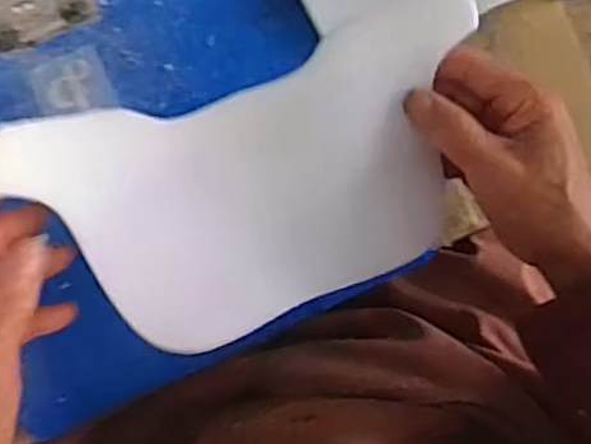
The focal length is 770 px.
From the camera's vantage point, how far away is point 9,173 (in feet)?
1.201

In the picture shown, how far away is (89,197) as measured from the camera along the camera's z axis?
0.378m

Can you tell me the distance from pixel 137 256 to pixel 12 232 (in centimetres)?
6.0

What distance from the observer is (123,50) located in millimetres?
498

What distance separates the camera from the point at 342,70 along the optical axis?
39.7cm

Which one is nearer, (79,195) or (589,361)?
(79,195)

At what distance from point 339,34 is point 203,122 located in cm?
8.1

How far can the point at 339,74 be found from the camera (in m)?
0.397

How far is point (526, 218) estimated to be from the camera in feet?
1.298

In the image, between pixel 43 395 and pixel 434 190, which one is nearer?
pixel 434 190

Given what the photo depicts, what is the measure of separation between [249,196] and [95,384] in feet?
0.618

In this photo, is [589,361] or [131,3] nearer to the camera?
[589,361]

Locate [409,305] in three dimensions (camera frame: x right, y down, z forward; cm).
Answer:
(8.5, 6.3, 57.3)

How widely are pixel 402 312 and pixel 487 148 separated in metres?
0.201

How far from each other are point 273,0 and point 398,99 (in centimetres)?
14.0

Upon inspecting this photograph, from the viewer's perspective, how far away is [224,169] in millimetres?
395

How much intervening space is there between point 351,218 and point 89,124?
14.0 cm

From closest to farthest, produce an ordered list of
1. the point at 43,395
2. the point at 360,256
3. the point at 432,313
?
the point at 360,256
the point at 43,395
the point at 432,313

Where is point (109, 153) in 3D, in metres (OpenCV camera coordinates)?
(-0.090, -0.033, 0.378)

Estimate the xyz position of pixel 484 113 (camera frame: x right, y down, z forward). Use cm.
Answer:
(10.1, -5.8, 41.2)

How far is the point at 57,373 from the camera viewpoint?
19.57 inches

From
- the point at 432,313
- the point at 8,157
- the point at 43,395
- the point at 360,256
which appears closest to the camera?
the point at 8,157

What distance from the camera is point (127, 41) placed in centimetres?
49.8
